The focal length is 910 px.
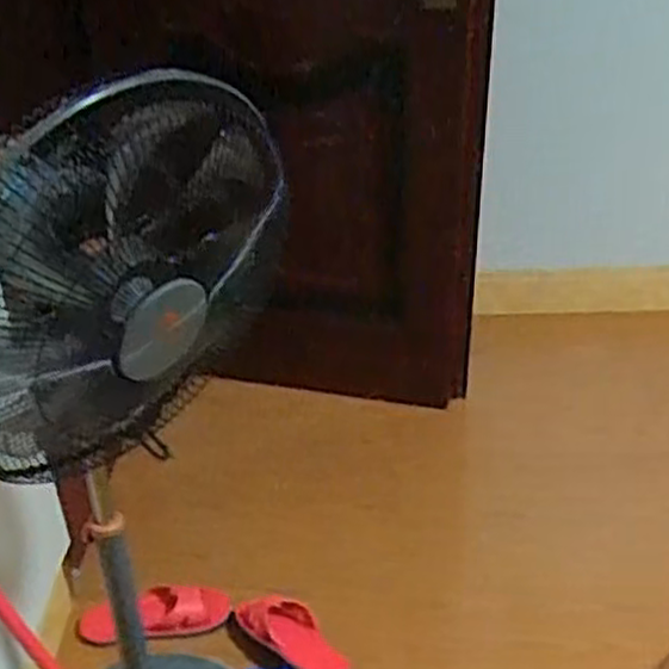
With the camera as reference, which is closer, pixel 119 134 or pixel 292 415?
pixel 119 134

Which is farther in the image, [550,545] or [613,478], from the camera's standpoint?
[613,478]

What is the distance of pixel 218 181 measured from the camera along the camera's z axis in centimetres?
84.0

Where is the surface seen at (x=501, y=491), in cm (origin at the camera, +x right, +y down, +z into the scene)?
(33.0, 31.3, 181.1)

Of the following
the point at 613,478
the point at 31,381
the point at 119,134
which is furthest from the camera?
the point at 613,478

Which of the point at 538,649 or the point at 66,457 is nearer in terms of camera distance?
the point at 66,457

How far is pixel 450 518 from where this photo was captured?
1.757m

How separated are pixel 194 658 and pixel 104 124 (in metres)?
1.049

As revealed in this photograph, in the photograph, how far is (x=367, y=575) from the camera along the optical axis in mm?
1629

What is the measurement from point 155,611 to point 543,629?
66.5 centimetres

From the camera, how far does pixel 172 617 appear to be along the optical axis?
5.057 feet

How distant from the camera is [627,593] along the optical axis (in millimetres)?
1600

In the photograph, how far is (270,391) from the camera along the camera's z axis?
207.5 centimetres

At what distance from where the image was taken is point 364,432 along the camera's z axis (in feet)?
6.452

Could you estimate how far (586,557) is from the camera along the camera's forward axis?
1.680m

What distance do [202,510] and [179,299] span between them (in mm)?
1030

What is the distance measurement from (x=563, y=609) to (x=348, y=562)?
385mm

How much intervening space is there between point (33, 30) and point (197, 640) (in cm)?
106.8

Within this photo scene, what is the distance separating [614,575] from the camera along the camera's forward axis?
1.646m

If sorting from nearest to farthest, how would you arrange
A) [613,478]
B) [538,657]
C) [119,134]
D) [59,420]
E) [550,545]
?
[119,134] → [59,420] → [538,657] → [550,545] → [613,478]

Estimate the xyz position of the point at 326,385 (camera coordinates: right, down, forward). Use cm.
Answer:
(-2.0, 11.9, 211.4)

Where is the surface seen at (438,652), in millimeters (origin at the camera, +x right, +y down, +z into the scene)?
(172, 528, 1493)

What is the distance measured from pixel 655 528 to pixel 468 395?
1.533 feet
